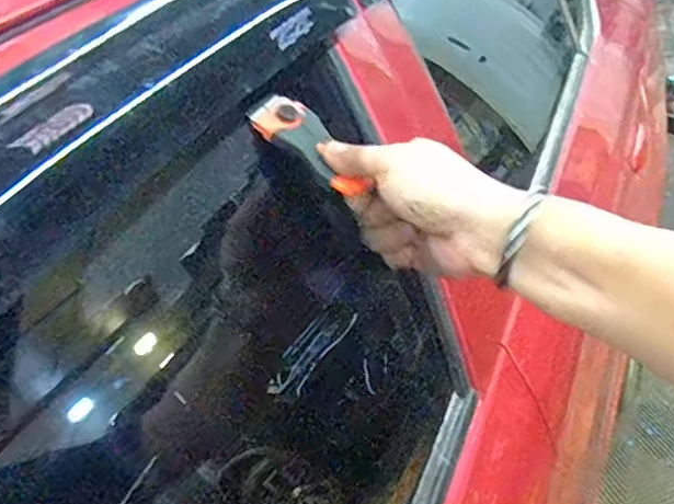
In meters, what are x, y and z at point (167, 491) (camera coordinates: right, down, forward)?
(-0.144, 0.202, 0.521)

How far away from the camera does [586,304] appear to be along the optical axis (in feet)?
1.187

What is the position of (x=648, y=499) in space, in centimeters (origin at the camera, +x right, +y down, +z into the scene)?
(80.5, 63.9, 159.8)

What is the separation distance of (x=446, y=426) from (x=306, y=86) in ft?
1.029

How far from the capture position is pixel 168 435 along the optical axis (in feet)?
1.743

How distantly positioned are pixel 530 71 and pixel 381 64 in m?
2.393

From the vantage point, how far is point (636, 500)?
5.243ft

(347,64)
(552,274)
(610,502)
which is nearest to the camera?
(552,274)

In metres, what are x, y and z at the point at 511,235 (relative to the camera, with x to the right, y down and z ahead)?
(0.104, -0.010, 0.368)

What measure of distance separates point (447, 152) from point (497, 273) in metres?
0.085

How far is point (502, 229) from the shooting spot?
369mm

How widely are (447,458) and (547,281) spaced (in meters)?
0.221

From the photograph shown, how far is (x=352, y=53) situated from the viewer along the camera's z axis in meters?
0.517

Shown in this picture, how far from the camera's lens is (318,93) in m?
0.490

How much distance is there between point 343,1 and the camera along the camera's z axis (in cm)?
50.9

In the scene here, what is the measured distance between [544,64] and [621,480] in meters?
1.737

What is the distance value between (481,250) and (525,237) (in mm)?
28

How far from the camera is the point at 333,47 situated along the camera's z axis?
49.7cm

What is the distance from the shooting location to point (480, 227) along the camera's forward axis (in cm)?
37.4

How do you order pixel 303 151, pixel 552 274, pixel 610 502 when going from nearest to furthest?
pixel 552 274 < pixel 303 151 < pixel 610 502

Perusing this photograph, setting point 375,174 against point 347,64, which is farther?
point 347,64

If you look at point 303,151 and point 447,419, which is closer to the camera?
point 303,151
